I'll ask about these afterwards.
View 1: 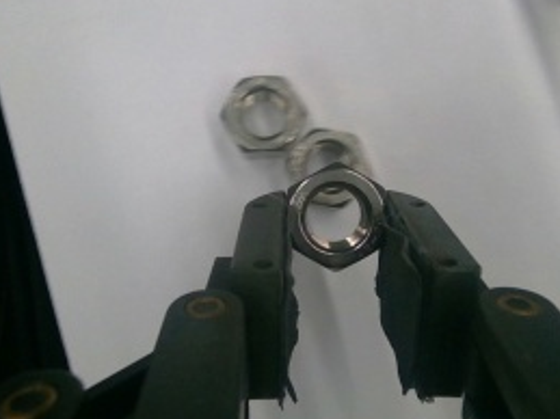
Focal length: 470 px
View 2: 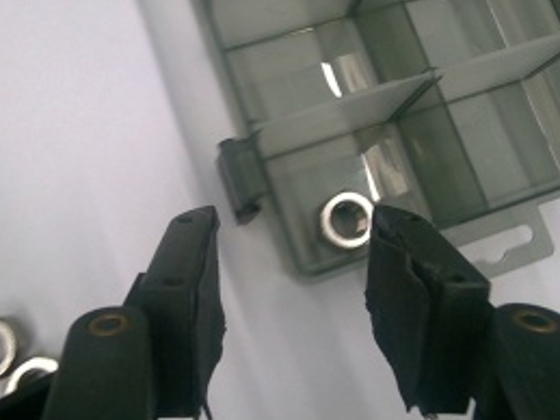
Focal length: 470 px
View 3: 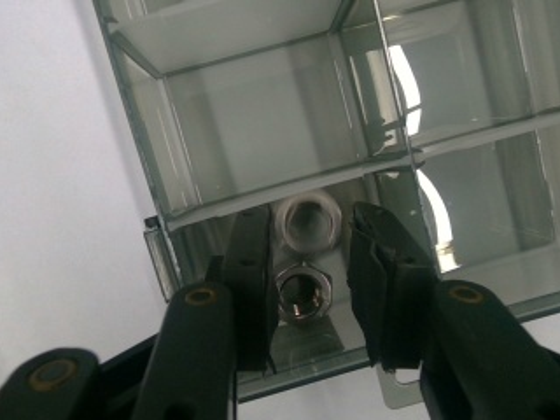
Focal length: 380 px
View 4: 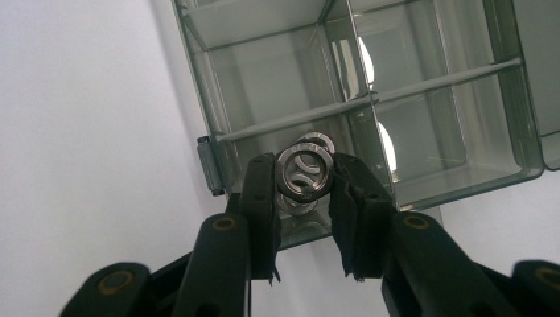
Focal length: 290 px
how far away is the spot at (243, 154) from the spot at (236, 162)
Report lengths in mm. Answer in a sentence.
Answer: The vector from the spot at (236, 162) to the spot at (243, 154) has a length of 6 millimetres.
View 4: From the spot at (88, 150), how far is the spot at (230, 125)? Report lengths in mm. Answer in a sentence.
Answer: In the real scene, the spot at (88, 150) and the spot at (230, 125) are separated by 73 millimetres, point to point.
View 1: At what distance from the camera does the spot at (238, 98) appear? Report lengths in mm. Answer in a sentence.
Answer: From where the picture was taken, the spot at (238, 98) is about 128 millimetres away.
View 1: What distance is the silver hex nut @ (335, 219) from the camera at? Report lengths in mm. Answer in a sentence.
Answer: Along the camera's viewing axis, the silver hex nut @ (335, 219) is 132 millimetres out.
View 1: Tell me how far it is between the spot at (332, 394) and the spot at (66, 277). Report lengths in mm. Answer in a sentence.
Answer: The straight-line distance between the spot at (332, 394) and the spot at (66, 277) is 83 millimetres.
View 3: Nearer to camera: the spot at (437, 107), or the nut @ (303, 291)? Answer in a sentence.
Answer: For the spot at (437, 107) versus the nut @ (303, 291), closer to the camera is the nut @ (303, 291).
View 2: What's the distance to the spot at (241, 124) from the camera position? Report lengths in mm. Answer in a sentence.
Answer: The distance between the lens and the spot at (241, 124) is 188 millimetres.
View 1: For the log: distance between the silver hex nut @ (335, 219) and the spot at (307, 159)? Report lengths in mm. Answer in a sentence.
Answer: The real-world distance between the silver hex nut @ (335, 219) and the spot at (307, 159) is approximately 19 millimetres.
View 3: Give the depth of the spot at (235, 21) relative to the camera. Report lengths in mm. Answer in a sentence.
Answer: The distance between the lens and the spot at (235, 21) is 102 millimetres.
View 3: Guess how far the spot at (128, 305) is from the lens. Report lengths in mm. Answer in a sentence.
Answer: Relative to the camera, the spot at (128, 305) sits at a depth of 137 millimetres.
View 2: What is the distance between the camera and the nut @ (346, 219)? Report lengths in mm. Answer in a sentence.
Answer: The camera is separated from the nut @ (346, 219) by 182 millimetres.
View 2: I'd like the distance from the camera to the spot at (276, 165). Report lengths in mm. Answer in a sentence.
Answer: Relative to the camera, the spot at (276, 165) sits at a depth of 185 millimetres.
